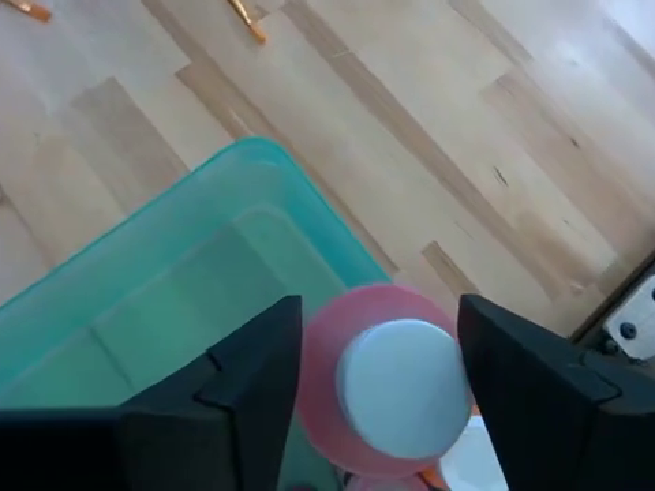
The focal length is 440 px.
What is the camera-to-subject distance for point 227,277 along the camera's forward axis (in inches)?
10.06

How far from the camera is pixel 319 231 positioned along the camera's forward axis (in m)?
0.265

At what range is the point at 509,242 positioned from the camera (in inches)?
10.66

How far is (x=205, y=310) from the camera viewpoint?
0.822 ft

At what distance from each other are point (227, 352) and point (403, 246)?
0.201 m

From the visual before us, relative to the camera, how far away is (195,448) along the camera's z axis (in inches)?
1.92

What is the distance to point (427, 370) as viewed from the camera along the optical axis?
9.3cm

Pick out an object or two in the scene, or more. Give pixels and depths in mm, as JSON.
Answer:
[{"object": "pink paint bottle", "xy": [322, 408], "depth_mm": 106}]

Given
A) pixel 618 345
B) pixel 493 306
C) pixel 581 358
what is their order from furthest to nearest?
1. pixel 618 345
2. pixel 493 306
3. pixel 581 358

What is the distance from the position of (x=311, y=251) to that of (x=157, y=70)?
150 mm

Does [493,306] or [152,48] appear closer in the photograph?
[493,306]

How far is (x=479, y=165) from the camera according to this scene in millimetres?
280

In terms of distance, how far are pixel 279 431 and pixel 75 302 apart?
20.7 cm

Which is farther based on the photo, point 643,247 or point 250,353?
point 643,247

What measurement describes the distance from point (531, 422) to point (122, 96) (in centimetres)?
28.5

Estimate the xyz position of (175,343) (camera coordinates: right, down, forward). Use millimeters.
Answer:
(-82, 53, 246)

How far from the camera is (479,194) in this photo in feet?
0.905

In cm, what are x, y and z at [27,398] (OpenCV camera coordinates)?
(-15.4, 7.9, 23.5)
